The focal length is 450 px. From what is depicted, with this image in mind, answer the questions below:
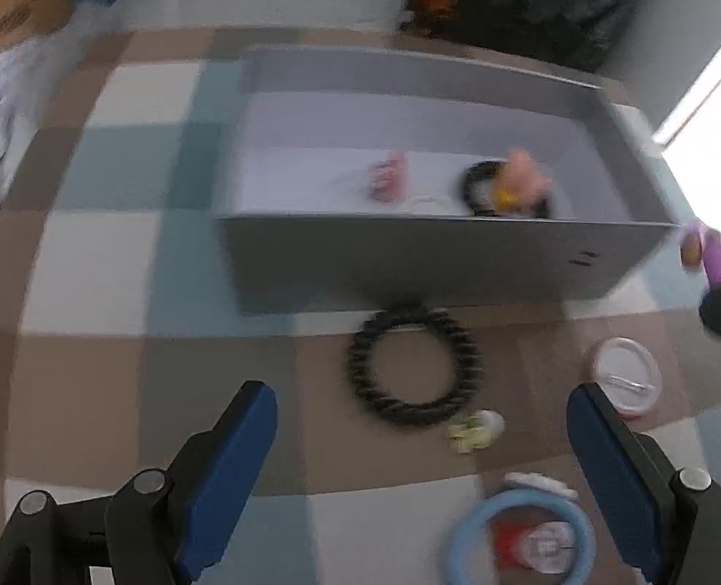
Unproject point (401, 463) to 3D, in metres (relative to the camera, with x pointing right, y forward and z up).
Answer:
(0.014, 0.157, -0.063)

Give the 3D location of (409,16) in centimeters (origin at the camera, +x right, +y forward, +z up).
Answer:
(10.5, 97.2, 69.6)

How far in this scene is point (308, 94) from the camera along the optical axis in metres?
0.194

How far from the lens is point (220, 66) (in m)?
0.250

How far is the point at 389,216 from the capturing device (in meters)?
0.131

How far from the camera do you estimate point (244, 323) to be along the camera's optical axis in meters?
0.176

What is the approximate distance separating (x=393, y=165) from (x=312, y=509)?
0.150 metres

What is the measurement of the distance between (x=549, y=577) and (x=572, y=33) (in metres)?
0.504

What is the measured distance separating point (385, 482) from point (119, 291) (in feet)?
0.434

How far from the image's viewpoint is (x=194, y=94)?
0.767 ft

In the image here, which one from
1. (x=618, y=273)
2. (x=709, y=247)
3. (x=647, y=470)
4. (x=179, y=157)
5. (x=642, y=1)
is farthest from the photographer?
(x=642, y=1)

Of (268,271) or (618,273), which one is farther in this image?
(618,273)

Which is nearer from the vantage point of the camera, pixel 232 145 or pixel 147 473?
pixel 147 473

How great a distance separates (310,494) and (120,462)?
7.2 centimetres

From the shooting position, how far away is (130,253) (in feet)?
0.594

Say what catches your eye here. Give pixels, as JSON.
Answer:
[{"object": "black coiled ring", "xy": [413, 366]}, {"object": "blue ring", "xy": [519, 551]}]

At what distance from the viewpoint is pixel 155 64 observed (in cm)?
24.4

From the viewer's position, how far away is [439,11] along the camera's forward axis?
3.199ft
